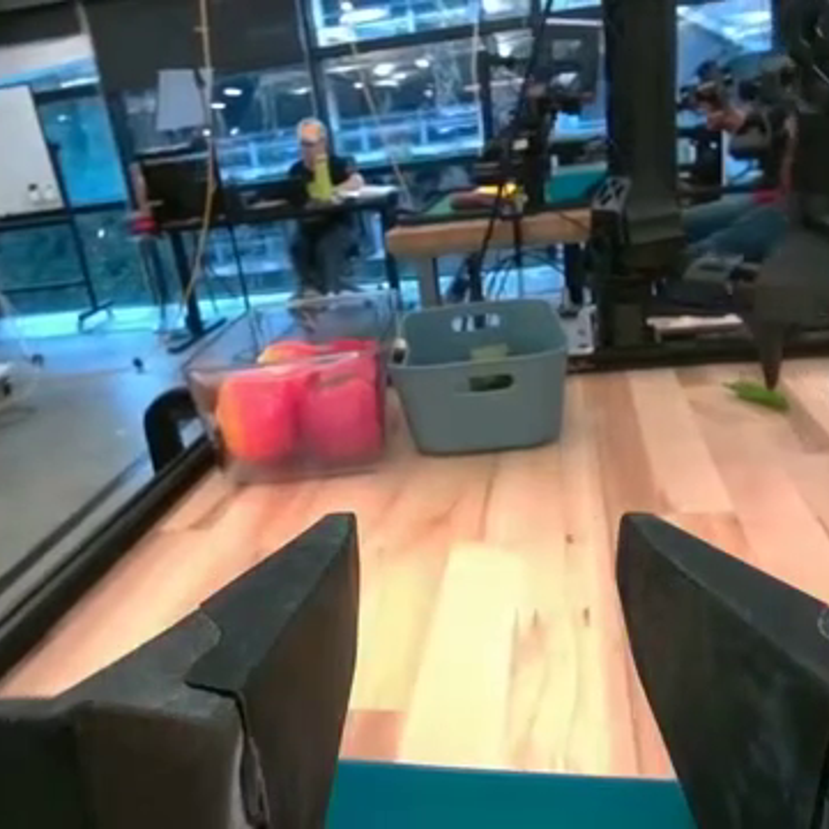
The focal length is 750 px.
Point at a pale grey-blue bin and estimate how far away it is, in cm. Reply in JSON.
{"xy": [466, 422], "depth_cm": 58.0}
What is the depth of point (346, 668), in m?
0.094
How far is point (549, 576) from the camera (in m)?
0.423
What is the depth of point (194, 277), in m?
4.497
